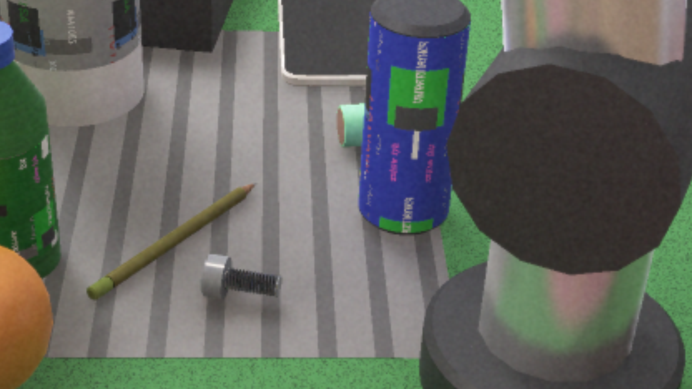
Now determine: the spot at pixel (496,100) or the can at (411,107), which is farther from the camera? Reply in plain English.
Answer: The farther one is the can at (411,107).
Estimate the true distance between the phone at (325,27) and the can at (411,107). Reply in plain English.
Answer: Around 10.0in, point to point.
Would the spot at pixel (598,268) be more than 40in from the camera in this shot? Return a boolean.
Answer: False
40in: is the pen at (167,243) farther than that from the camera? Return a boolean.
Answer: False
What distance is the spot at pixel (524,379) from the camera at? Reply in plain English.
Answer: Estimated at 23.6in.
What's the range from the camera to the phone at (325,27)? Reply in plain English.
Answer: Depth: 36.6in.
In this picture, how far from the camera is the spot at pixel (662,293)? Reply in plain English.
Answer: That's 28.1in.
Give me the range from the camera to the spot at pixel (14,75). Reply in plain English.
Answer: 25.3in or so.
